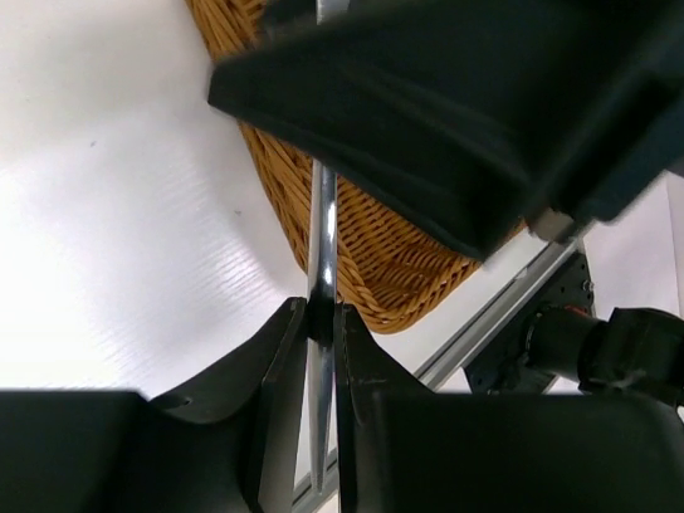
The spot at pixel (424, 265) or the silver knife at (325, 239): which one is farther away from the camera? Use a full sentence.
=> Of the spot at pixel (424, 265) and the silver knife at (325, 239), the one sitting further away is the spot at pixel (424, 265).
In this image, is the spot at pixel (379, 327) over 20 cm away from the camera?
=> yes
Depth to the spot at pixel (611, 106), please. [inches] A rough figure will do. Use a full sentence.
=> The camera is separated from the spot at pixel (611, 106) by 4 in.
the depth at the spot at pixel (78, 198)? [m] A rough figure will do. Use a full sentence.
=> Looking through the camera, the spot at pixel (78, 198) is about 0.24 m away.
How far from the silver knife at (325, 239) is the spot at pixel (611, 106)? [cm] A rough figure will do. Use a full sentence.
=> distance from the spot at pixel (611, 106) to the silver knife at (325, 239) is roughly 8 cm
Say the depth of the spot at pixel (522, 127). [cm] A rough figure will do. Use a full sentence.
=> The camera sees the spot at pixel (522, 127) at a depth of 11 cm.
